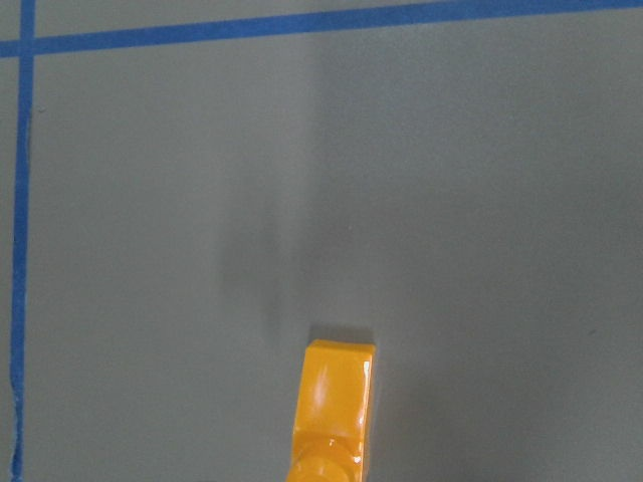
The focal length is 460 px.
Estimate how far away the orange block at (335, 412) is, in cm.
19.8
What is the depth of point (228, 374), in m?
0.245
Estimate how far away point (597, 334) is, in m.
0.212
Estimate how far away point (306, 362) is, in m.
0.214
